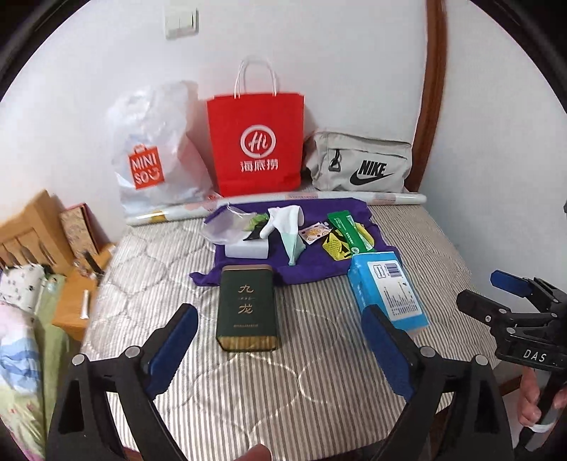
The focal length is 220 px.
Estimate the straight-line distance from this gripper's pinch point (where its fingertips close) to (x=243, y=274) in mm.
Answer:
198

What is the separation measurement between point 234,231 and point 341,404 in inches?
13.86

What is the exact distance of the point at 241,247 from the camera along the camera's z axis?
15.50 inches

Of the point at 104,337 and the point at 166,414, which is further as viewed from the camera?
the point at 104,337

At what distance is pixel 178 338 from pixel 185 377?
244 millimetres

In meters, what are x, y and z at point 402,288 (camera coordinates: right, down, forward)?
(0.198, 0.067, 0.307)

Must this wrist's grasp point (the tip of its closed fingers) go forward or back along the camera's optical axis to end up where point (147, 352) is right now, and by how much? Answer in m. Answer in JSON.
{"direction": "back", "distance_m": 0.063}

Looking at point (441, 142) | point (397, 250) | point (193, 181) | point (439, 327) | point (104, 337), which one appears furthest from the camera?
point (441, 142)

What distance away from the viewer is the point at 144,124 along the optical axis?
1.185ft

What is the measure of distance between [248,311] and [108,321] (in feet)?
0.95

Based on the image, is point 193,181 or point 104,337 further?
point 193,181

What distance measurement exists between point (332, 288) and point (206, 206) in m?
0.34

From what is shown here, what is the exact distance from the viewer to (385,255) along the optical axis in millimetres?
360

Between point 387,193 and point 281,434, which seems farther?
point 387,193

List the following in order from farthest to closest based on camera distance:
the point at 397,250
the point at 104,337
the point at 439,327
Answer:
the point at 397,250
the point at 439,327
the point at 104,337

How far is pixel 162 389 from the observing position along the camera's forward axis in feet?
0.21

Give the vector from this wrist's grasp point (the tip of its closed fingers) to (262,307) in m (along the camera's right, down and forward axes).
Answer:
(-0.023, 0.047, 0.151)

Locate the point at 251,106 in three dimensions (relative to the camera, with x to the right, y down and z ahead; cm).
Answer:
(-6.6, -31.8, 42.1)

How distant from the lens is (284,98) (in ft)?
1.38

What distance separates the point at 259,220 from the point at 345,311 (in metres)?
0.26

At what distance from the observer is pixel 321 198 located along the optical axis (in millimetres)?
528

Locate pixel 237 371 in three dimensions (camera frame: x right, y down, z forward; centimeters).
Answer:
(-6.1, 17.9, 27.2)

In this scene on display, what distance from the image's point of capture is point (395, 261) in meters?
0.35

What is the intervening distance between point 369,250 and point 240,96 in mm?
437

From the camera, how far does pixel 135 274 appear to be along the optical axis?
385 mm

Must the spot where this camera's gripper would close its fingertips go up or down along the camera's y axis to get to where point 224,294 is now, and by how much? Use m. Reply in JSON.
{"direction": "down", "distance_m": 0.033}

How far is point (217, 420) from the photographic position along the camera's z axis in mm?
215
